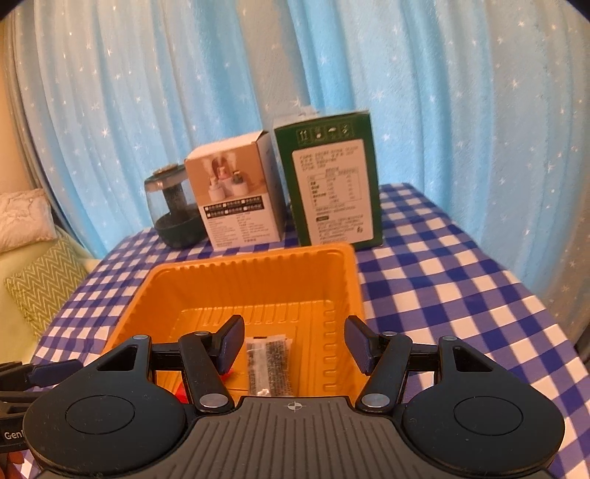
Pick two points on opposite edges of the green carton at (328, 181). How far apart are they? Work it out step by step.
Physical span ≈ 12.4 cm
Endpoints: (287, 186), (377, 177)
Span in pixels = √((377 - 287)² + (186 - 177)²) = 90 px
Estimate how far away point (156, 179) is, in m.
0.489
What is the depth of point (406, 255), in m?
0.381
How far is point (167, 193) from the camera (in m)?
0.508
